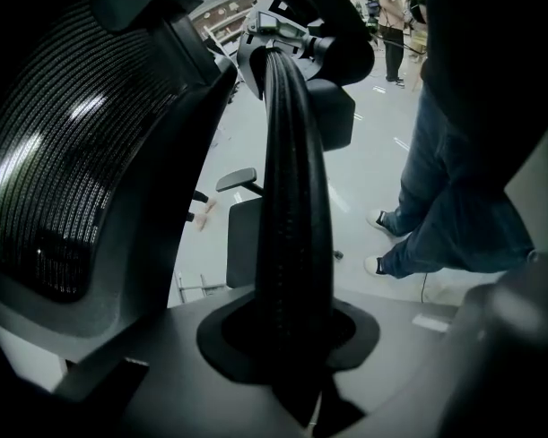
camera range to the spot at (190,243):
5.4 ft
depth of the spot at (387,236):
2.6 ft
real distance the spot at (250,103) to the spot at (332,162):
7.9 ft
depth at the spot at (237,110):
7.8 ft
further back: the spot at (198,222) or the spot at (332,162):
the spot at (198,222)
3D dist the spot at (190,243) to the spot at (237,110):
9.0 ft
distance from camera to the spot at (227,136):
6.9 ft
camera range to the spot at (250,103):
7.4 ft
